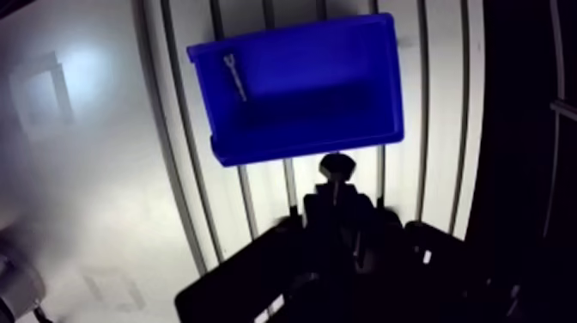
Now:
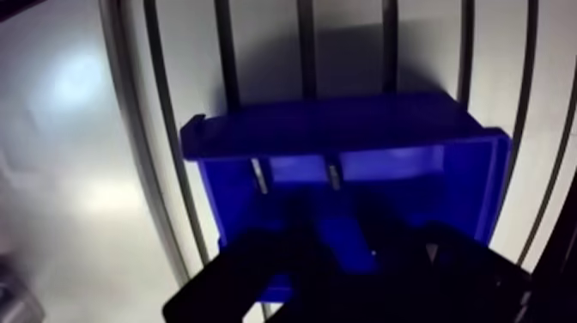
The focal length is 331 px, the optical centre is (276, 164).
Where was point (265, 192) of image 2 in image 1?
[245, 100]
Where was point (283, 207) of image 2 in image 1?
[258, 108]
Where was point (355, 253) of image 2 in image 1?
[312, 126]
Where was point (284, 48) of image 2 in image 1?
out of view
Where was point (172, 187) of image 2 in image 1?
[173, 110]
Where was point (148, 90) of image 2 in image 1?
[159, 35]
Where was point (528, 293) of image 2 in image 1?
on the gripper
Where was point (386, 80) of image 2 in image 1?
[319, 13]
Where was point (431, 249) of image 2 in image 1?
on the gripper
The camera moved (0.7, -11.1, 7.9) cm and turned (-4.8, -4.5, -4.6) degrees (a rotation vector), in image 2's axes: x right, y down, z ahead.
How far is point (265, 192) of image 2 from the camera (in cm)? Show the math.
In image 1: (245, 100)
Lens distortion: small
Corrected for the turn = (245, 100) rotated by (4.8, 4.5, 4.6) degrees = (277, 70)
Disparity in y = 70 - 192 = -122 px
Pixels from centre = 70 - 164 = -94 px
Depth = (focal length * move down - pixels from centre * move ahead) / disparity = (331 * (-11.1) - (-94) * 7.9) / (-122) = (-3674.1 - (-742.6)) / (-122) = -2931.5 / (-122) = 24.0 cm
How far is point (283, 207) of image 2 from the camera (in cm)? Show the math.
In image 1: (258, 108)
Lens distortion: small
Corrected for the turn = (258, 108) rotated by (4.8, 4.5, 4.6) degrees = (290, 79)
Disparity in y = 79 - 207 = -128 px
Pixels from centre = 79 - 164 = -85 px
Depth = (focal length * move down - pixels from centre * move ahead) / disparity = (331 * (-11.1) - (-85) * 7.9) / (-128) = (-3674.1 - (-671.5)) / (-128) = -3002.6 / (-128) = 23.5 cm
